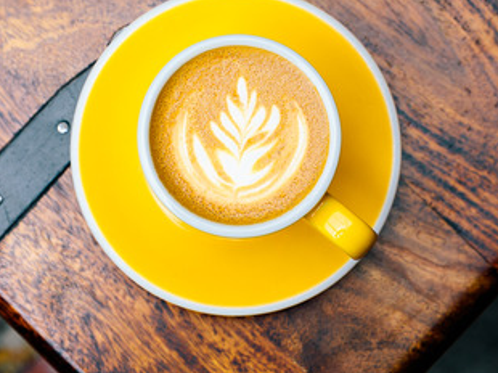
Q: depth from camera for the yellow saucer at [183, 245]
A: 46.2 centimeters.
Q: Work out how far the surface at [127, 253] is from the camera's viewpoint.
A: 46.2 centimeters.
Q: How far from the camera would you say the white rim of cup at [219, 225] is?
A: 42.9 centimeters.
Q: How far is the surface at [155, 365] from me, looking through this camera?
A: 47.5 centimeters.
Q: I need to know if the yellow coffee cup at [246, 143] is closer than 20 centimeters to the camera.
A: No.
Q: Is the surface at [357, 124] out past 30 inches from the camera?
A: No.
